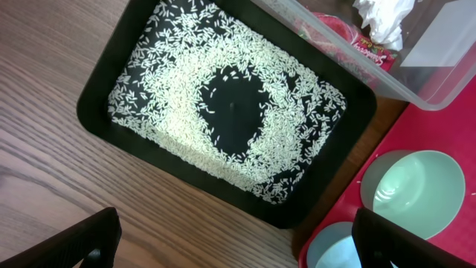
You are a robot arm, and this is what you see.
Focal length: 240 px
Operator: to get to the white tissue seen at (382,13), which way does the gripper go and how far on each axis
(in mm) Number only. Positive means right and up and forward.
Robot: (150, 76, 207)
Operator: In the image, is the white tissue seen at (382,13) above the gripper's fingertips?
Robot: yes
